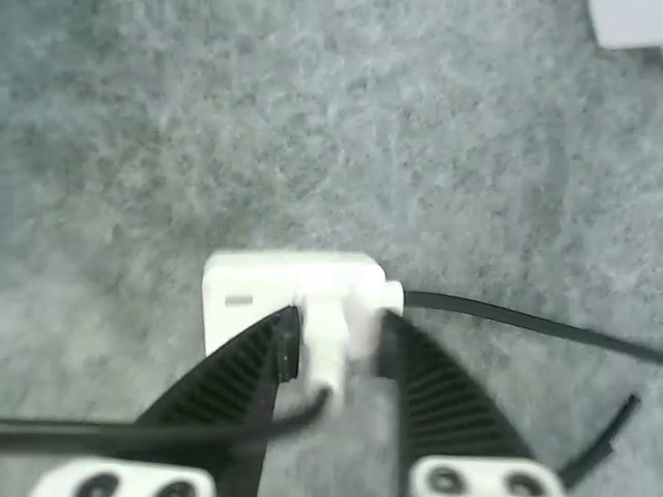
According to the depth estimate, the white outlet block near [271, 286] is 5 inches from the camera.
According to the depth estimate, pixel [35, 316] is 5 inches from the camera.
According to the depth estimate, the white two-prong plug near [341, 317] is 4 inches from the camera.
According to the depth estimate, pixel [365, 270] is 5 inches from the camera.
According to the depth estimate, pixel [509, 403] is 7 inches from the camera.
